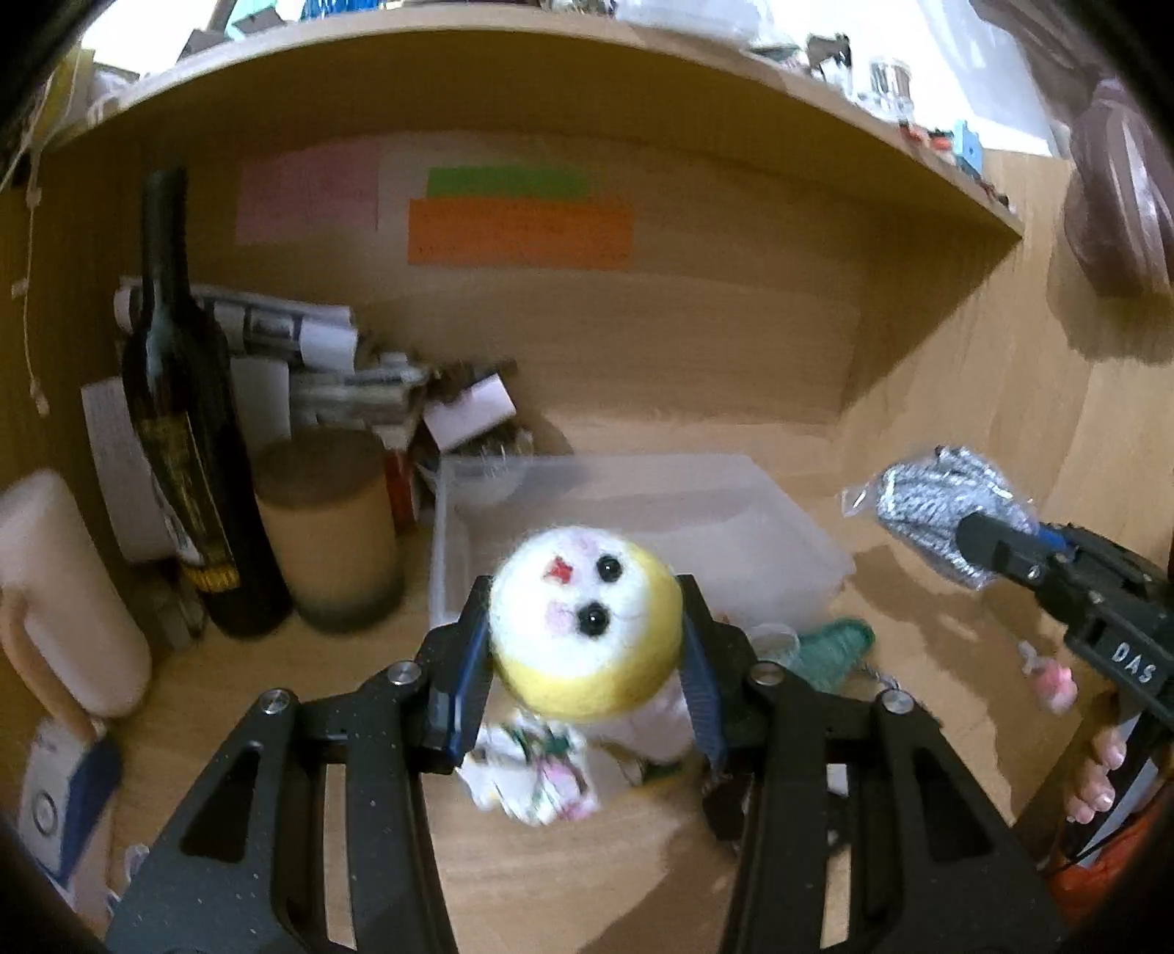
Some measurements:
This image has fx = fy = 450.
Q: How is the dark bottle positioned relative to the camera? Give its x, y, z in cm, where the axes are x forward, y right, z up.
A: (17.1, -20.2, 0.9)
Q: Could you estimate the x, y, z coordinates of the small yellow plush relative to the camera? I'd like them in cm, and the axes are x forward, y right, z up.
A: (8.9, -0.1, -2.7)
